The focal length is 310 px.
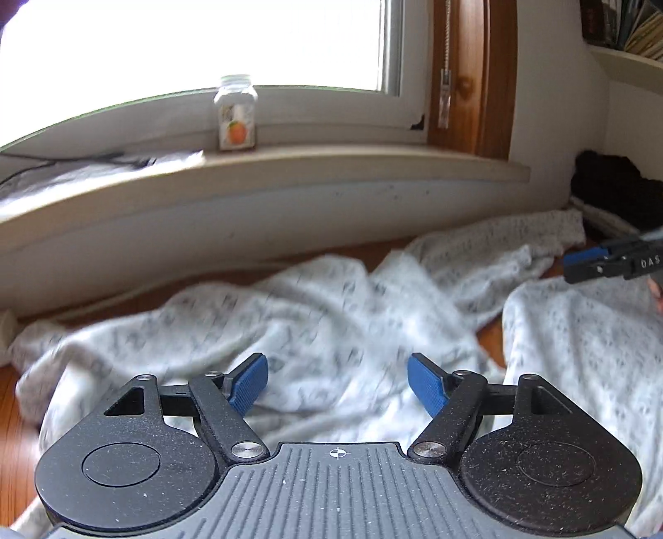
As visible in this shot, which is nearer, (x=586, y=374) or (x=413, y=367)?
(x=413, y=367)

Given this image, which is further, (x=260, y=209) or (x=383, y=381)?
(x=260, y=209)

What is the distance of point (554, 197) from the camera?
54.8 cm

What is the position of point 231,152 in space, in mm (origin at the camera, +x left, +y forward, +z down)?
(104, 276, -125)

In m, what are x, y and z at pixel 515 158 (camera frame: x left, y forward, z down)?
(-0.303, 0.438, -0.206)

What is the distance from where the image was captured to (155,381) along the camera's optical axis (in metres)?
0.090

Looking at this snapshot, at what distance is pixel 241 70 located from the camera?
318 mm

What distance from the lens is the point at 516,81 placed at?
0.335m

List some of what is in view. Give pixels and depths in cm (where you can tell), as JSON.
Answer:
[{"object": "bottle", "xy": [235, 111], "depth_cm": 26.7}, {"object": "garment", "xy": [332, 315], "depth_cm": 20.7}, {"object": "wooden floor", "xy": [17, 419]}, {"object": "window sill", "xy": [290, 166]}]

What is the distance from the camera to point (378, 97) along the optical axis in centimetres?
38.2

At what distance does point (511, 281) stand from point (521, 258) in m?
0.054

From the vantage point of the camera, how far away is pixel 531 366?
17.2 centimetres

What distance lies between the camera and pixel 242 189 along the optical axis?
0.761 feet

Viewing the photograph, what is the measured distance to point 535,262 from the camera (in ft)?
1.046

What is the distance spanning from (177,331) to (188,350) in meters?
0.020

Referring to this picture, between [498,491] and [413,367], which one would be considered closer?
[498,491]

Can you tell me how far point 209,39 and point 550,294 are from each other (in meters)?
0.490

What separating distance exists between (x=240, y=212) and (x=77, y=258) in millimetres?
168
